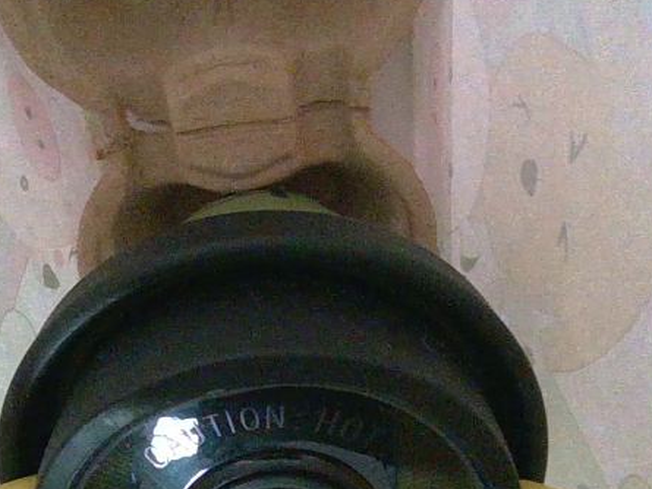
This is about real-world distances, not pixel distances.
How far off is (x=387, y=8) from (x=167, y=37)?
5.9cm

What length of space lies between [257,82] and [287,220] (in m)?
0.077

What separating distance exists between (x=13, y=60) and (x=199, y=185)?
0.056 metres

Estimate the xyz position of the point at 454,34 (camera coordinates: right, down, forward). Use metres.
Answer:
(0.028, -0.047, 0.136)

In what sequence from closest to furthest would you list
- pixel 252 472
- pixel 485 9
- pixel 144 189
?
pixel 252 472 < pixel 485 9 < pixel 144 189

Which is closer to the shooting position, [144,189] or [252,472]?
[252,472]

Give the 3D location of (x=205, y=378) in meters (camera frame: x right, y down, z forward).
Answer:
(-0.014, 0.015, 0.065)

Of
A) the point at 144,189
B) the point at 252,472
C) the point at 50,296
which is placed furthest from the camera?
the point at 144,189

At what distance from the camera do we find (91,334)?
7.9cm

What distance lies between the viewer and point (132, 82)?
0.153m

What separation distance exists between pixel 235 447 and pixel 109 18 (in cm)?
12.7

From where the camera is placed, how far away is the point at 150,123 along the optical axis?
0.521ft

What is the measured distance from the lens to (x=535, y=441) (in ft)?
0.306

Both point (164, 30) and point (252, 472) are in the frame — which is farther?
point (164, 30)

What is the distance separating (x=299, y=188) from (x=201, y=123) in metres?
0.033

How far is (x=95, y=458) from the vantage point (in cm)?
6.7

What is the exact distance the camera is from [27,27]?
13.4cm

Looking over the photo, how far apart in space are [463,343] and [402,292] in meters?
0.013

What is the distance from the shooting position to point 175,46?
0.506ft

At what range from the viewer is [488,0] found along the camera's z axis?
0.119 meters

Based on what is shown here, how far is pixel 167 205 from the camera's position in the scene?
0.567 feet

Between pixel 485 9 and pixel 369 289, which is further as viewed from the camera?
pixel 485 9

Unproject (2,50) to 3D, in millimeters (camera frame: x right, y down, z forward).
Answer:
(-79, -48, 137)
